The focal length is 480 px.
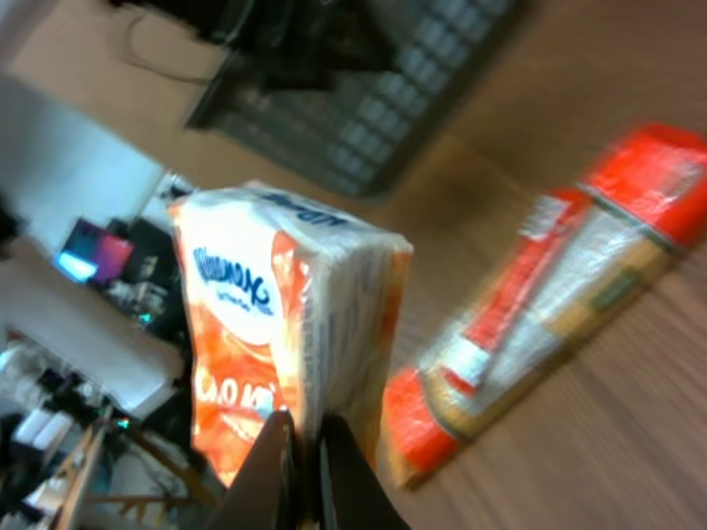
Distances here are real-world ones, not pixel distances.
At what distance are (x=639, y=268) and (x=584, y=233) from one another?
38 millimetres

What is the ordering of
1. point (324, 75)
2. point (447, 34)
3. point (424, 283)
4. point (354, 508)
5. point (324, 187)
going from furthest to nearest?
point (324, 187), point (447, 34), point (424, 283), point (324, 75), point (354, 508)

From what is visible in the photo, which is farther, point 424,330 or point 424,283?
point 424,283

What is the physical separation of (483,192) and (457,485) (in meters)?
0.28

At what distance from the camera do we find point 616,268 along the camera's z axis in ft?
0.98

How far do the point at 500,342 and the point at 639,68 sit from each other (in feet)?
0.89

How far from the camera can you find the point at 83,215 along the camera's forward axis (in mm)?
3242

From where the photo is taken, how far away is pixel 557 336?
31.2 centimetres

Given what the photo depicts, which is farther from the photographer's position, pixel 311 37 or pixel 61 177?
pixel 61 177

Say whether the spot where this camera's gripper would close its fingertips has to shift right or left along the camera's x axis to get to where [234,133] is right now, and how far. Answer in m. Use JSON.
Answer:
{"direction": "left", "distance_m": 0.136}

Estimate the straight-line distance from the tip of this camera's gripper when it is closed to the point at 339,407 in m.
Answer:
0.008

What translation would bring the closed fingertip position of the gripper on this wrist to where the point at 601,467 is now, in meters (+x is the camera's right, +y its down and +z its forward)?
(0.144, 0.077, 0.179)

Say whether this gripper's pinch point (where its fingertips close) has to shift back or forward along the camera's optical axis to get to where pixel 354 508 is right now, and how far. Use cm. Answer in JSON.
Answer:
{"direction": "back", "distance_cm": 3.6}

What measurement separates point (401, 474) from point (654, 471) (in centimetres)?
16.8

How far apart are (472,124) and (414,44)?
0.12 meters

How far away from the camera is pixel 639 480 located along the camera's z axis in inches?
10.08

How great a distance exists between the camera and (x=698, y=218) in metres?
0.29

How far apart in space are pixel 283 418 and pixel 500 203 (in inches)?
16.53

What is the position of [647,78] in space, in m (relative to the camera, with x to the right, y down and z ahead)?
(0.234, -0.149, 0.399)

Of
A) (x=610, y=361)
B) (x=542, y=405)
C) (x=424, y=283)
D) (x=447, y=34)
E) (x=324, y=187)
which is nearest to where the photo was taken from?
(x=610, y=361)

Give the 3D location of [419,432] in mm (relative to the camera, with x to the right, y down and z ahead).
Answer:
(47, 122, 355)

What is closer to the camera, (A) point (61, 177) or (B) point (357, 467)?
(B) point (357, 467)

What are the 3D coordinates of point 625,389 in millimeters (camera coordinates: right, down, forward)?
(155, 71, 286)

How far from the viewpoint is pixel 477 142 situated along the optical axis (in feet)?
1.84

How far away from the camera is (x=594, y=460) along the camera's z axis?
279mm

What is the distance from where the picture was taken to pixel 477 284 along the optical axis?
1.424 feet

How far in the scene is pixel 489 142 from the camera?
0.54m
